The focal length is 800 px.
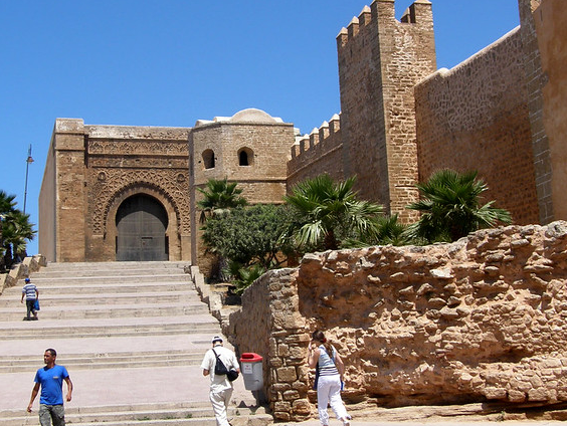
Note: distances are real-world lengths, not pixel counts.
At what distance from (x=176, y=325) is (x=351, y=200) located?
4382 millimetres

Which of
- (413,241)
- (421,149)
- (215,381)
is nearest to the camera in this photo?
(215,381)

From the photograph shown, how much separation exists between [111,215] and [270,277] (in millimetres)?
22898

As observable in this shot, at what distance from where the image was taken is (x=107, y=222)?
103 feet

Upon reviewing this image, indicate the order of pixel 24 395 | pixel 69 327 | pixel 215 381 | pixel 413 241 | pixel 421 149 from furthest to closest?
pixel 421 149, pixel 69 327, pixel 413 241, pixel 24 395, pixel 215 381

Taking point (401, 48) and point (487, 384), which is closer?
point (487, 384)

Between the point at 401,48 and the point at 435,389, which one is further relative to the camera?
the point at 401,48

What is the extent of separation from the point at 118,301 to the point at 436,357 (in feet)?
40.6

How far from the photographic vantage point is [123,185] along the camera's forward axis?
31637 mm

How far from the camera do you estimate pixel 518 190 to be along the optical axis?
606 inches

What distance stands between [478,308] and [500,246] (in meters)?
0.75

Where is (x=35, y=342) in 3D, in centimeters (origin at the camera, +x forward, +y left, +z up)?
(1519, 471, -246)

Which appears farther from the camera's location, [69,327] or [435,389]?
[69,327]

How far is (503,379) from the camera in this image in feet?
29.1

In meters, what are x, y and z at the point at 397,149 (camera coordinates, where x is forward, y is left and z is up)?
(19.59, -2.78, 1.56)

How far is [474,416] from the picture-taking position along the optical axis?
8.83 metres

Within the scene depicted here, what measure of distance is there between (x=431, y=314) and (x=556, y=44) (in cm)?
478

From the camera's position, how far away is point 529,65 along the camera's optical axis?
484 inches

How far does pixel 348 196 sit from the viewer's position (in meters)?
16.0

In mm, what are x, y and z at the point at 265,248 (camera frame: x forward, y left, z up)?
(21639, 477, -958)

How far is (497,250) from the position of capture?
9150 millimetres

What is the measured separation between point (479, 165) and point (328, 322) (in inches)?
340

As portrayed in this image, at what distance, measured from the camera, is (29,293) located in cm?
1726
